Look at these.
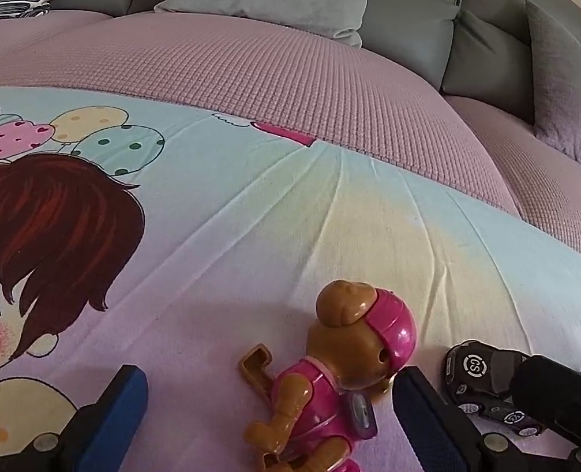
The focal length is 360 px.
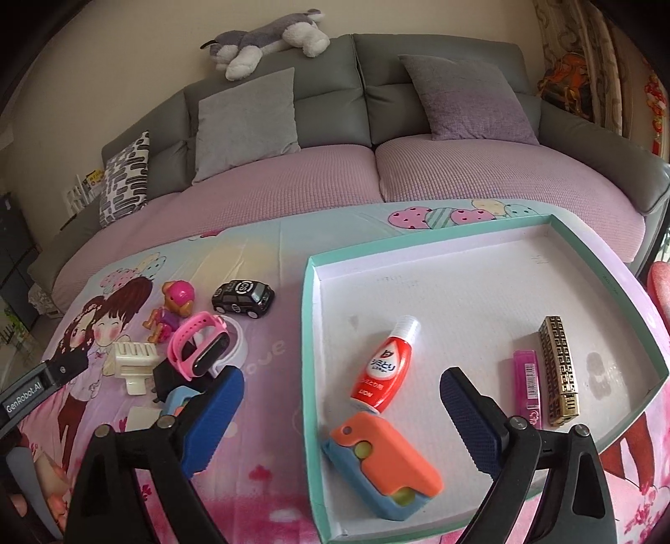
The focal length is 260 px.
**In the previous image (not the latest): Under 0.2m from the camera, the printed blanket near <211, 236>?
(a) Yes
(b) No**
a

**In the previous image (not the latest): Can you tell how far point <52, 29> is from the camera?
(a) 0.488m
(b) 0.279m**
a

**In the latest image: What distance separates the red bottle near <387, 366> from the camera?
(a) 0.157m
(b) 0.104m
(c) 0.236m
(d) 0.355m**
a

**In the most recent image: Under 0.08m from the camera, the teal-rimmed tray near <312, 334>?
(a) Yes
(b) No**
b

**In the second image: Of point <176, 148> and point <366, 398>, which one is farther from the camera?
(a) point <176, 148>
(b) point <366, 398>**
a

